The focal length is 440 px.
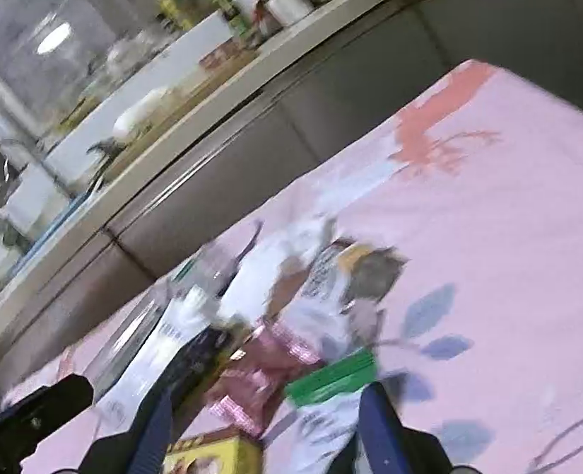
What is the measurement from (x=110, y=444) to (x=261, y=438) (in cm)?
19.6

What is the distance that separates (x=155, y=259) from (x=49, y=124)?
0.765m

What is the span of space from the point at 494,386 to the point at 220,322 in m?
0.223

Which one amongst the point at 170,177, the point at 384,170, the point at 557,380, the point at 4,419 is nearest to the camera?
the point at 4,419

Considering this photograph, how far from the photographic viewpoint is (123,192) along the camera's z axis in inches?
28.69

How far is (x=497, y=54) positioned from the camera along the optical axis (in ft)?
2.270

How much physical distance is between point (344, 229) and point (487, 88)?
0.214m

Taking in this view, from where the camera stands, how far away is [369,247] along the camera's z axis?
29.6 cm

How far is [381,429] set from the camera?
0.304 ft

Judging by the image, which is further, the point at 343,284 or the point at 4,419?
the point at 343,284

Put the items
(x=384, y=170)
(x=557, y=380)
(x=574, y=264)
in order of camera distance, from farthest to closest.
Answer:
(x=384, y=170) > (x=574, y=264) > (x=557, y=380)

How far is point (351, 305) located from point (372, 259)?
0.036 m

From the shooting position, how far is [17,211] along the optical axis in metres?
1.125

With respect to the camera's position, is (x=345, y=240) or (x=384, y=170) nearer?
(x=345, y=240)

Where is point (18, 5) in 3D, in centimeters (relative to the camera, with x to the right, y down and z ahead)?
(-90.6, -83.4, 112.6)

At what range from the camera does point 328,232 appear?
1.277ft

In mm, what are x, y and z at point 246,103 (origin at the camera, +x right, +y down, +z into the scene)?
(-78, -240, 755)

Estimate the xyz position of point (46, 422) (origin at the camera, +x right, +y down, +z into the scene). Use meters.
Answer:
(-0.107, 0.079, 0.156)

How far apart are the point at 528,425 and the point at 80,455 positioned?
1.402ft

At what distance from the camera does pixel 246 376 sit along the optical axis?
0.912ft

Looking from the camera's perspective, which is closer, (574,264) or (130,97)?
(574,264)

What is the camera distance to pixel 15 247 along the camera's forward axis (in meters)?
1.023

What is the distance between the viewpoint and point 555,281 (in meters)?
0.213
